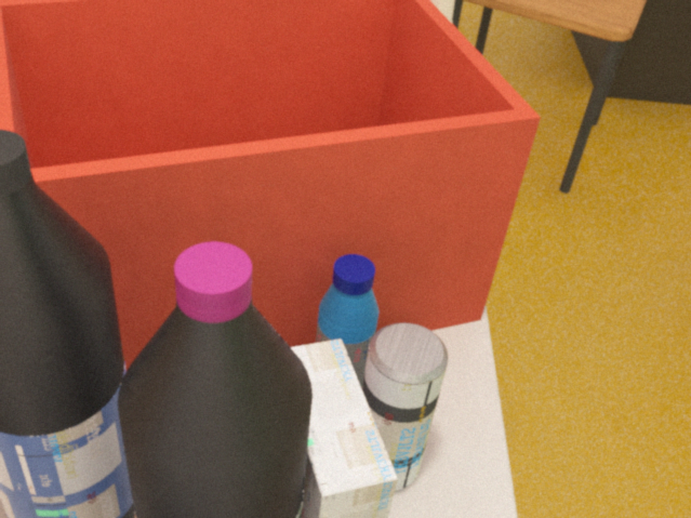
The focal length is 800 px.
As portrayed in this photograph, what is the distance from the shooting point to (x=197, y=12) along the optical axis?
71.2 cm

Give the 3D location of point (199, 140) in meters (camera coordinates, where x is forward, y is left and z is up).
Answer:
(0.802, 0.146, 0.119)

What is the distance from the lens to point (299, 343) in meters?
0.675

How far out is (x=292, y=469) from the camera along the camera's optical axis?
1.198 ft

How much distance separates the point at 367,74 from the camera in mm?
818

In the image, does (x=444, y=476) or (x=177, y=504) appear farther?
(x=444, y=476)

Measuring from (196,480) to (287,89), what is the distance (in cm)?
53.1

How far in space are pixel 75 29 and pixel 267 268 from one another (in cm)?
27.9

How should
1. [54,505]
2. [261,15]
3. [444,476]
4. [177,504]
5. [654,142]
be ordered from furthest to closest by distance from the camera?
[654,142], [261,15], [444,476], [54,505], [177,504]

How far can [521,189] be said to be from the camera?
6.853 feet

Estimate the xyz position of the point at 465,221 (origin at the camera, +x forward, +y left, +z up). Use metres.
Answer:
(0.645, -0.097, 0.031)

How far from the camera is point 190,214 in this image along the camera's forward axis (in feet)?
1.787

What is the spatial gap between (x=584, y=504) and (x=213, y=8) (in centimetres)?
109.3

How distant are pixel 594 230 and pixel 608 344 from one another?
1.266ft

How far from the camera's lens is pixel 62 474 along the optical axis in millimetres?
457

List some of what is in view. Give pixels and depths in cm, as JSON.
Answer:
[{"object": "can", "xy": [404, 392], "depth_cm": 51.5}, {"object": "bottle", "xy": [215, 402], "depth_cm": 32.5}, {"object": "box", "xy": [343, 442], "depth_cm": 42.0}]

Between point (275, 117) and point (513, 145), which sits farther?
point (275, 117)

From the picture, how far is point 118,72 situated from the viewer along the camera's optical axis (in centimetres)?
72.5
